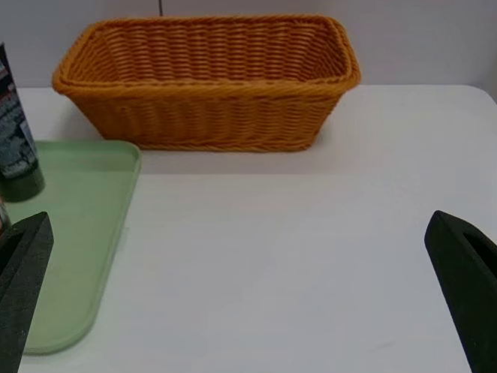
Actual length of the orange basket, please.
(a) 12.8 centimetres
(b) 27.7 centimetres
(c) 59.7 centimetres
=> b
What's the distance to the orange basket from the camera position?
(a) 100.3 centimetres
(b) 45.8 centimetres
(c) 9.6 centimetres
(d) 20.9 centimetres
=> b
